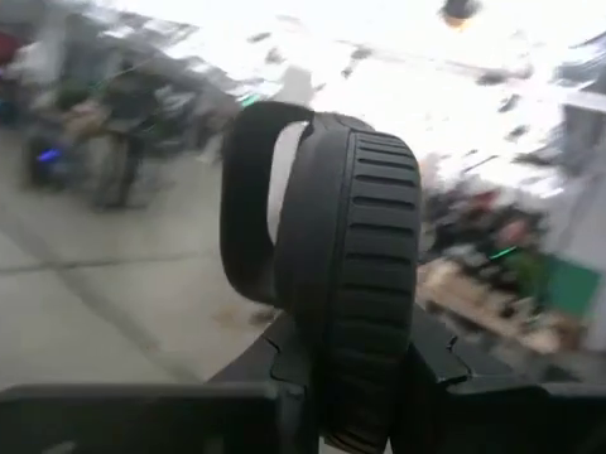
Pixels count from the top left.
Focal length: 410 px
Question: Less than 0.1 m from the camera: is that where the spot at pixel (392, 308) is? Yes or no?
Answer: Yes.

Question: Which one is closer up, the spot at pixel (376, 435) or the spot at pixel (123, 44)?
Answer: The spot at pixel (376, 435).

Question: Work out which of the spot at pixel (392, 368) and the spot at pixel (123, 353) is closer to the camera.
Answer: The spot at pixel (392, 368).

Question: At what distance from the camera does the spot at pixel (49, 112) appear?
Answer: 4.95 m.

